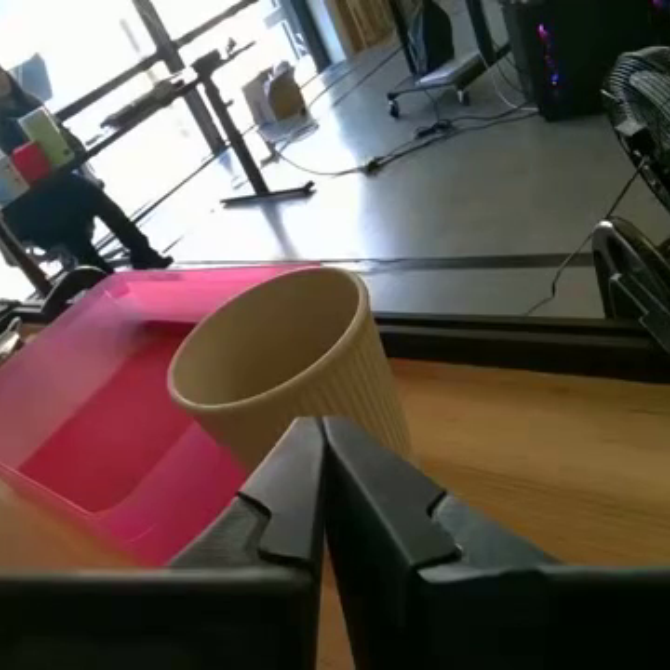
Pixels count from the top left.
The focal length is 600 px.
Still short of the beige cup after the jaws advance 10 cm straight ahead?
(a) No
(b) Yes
b
